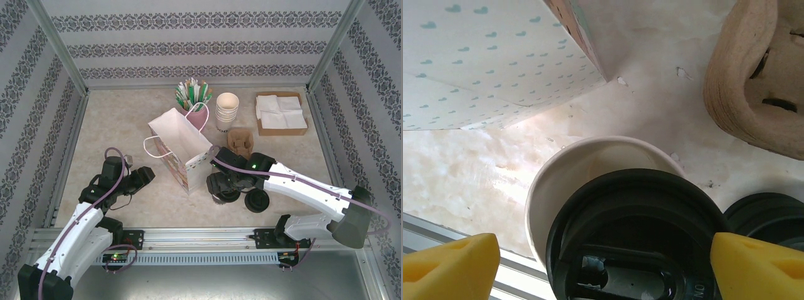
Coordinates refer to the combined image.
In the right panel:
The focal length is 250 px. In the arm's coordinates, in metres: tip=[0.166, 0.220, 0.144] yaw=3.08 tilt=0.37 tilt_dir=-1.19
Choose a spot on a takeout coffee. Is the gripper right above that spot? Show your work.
Takeout coffee: pixel (635, 206)
Where the gripper would land: (608, 236)
Offset right in the image ≈ 0.010 m
Offset up in the image ≈ 0.013 m
Image right, in the arm's axes = (cos(yaw), sin(yaw)) = (cos(3.08), sin(3.08)) = (-0.998, 0.062)
Image up, in the arm's axes = (-sin(yaw), cos(yaw)) = (-0.062, -0.998)
Move = offset right × image right + offset up × image up = 0.010 × (-0.998, 0.062) + 0.013 × (-0.062, -0.998) = (-0.011, -0.012) m
Goal = tip + move = (0.166, 0.220) + (-0.011, -0.012) = (0.155, 0.208) m
Length of the move = √((-0.011)² + (-0.012)²) = 0.016 m
Lined up (within 0.02 m)? 0.016 < 0.02, so yes
